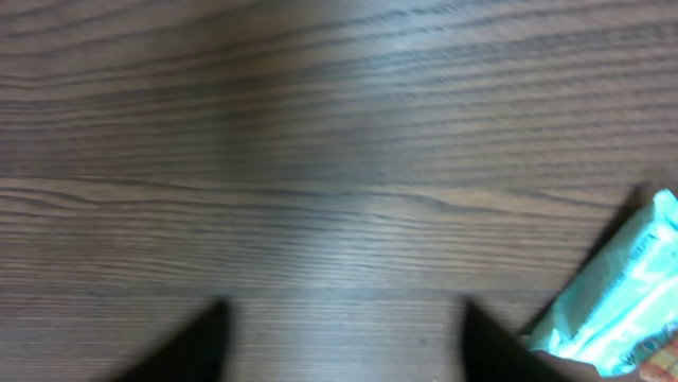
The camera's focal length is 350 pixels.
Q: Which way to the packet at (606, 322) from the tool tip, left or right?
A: right
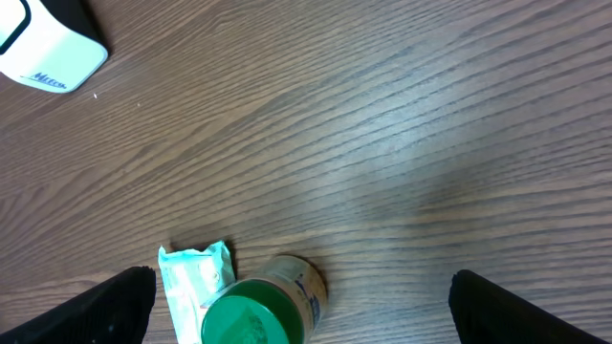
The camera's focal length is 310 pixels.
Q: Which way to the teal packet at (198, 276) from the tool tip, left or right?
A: left
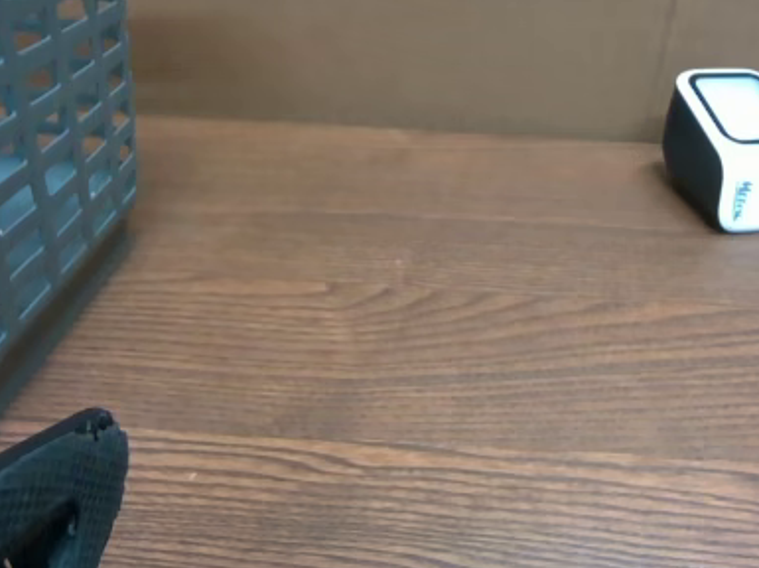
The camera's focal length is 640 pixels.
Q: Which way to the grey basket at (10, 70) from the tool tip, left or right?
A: left
